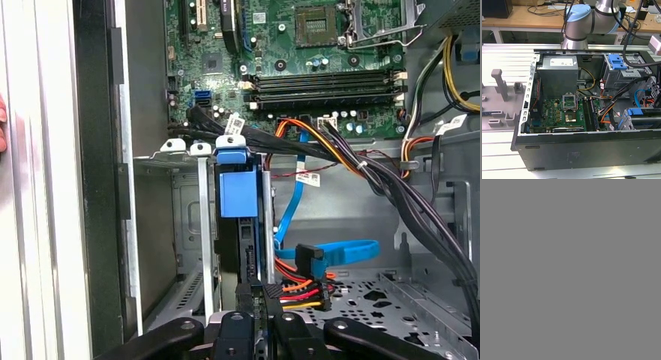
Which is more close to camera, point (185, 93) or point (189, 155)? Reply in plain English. Point (189, 155) is closer to the camera.
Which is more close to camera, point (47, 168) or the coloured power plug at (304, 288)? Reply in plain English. The coloured power plug at (304, 288) is closer to the camera.
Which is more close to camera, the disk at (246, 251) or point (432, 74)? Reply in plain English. The disk at (246, 251) is closer to the camera.
